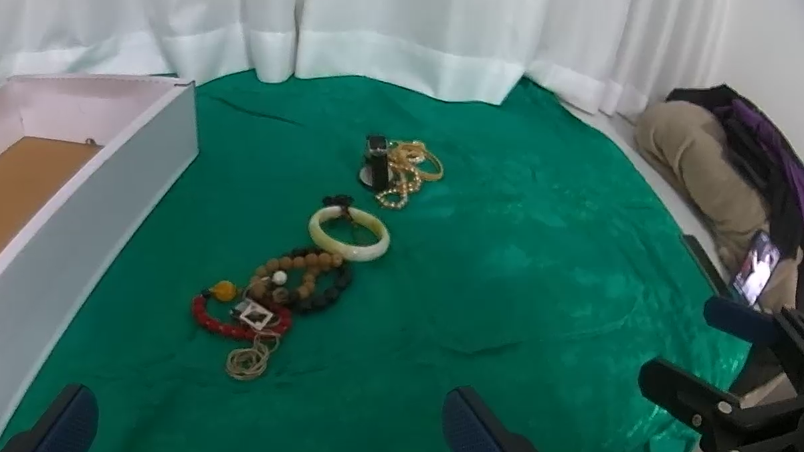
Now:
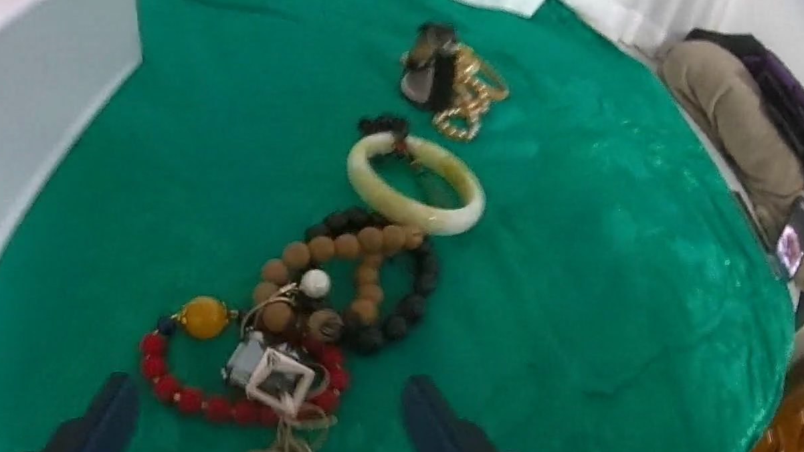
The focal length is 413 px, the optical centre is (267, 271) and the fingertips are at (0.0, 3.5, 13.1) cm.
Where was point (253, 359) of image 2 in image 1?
[244, 306]
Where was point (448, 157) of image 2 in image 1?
[374, 219]
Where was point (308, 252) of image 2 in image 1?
[278, 263]
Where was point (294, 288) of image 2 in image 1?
[268, 279]
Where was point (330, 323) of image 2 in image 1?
[281, 293]
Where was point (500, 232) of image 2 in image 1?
[401, 259]
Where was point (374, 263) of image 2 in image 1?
[313, 272]
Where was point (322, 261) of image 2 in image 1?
[285, 268]
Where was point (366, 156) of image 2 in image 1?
[320, 219]
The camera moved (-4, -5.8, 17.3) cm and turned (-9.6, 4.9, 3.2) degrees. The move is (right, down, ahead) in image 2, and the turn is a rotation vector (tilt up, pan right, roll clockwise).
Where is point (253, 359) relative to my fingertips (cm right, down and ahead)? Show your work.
In image 1: (244, 306)
Lens distortion: small
Without the rotation = (244, 306) rotated by (9.6, -4.9, -3.2) degrees = (208, 239)
Shift in y = 239 - 359 = -120 px
Pixels from centre = 239 - 271 = -32 px
Depth = (focal length * move down - pixels from centre * move ahead) / shift = (413 * (-5.8) - (-32) * 17.3) / (-120) = (-2395.4 - (-553.6)) / (-120) = -1841.8 / (-120) = 15.3 cm
Right of the camera = (x - centre x) * depth / focal length = (253 - 267) * 15.3 / 413 = -0.5 cm
Down from the camera = (y - centre y) * depth / focal length = (359 - 271) * 15.3 / 413 = 3.3 cm
From the fingertips = (right, down, depth) - fingertips = (-0.5, 3.3, 15.3) - (0.0, 3.5, 13.1) = (-0.5, -0.2, 2.2) cm
Between the fingers? no
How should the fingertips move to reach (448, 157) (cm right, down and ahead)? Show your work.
In image 1: (374, 219)
Lens distortion: too large to triangulate
Depth by eye: about 22.2 cm
Right of the camera: about 10.8 cm
Down from the camera: about -6.8 cm
From the fingertips = (right, down, depth) - fingertips = (10.8, -6.8, 22.2) - (0.0, 3.5, 13.1) = (10.8, -10.3, 9.1) cm
Between the fingers? no
